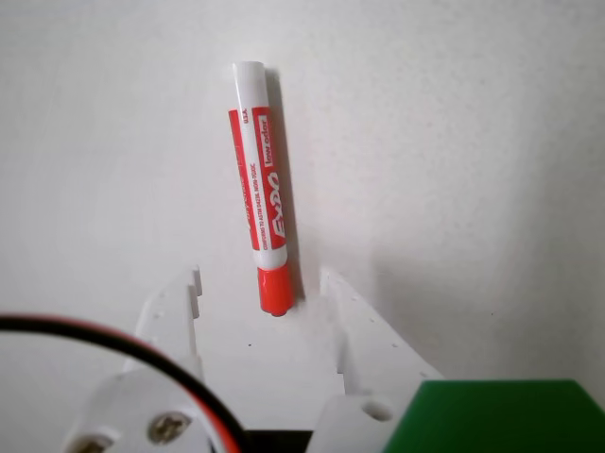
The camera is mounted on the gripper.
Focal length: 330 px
### distance camera the marker
Round it.
~14 centimetres.

### How much length does the marker have? Round it.
~12 centimetres.

